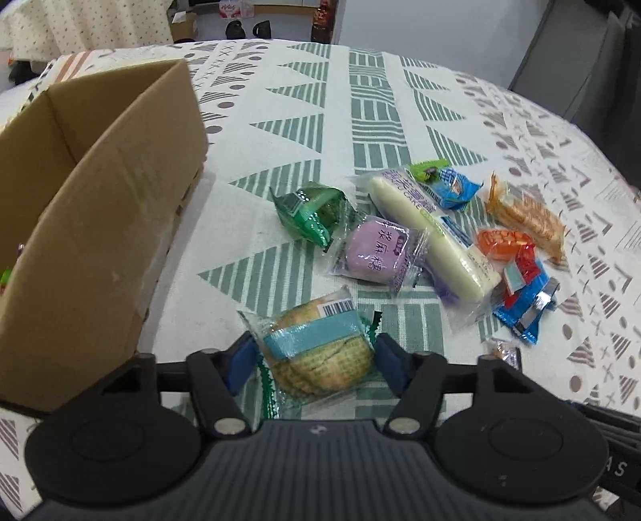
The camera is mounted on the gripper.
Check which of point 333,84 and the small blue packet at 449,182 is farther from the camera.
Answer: point 333,84
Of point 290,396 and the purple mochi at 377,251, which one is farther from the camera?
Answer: the purple mochi at 377,251
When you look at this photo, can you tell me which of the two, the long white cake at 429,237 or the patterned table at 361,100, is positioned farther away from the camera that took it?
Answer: the patterned table
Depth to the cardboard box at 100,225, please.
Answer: 97 millimetres
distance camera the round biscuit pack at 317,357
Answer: 128 millimetres
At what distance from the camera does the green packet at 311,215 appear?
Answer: 173 millimetres
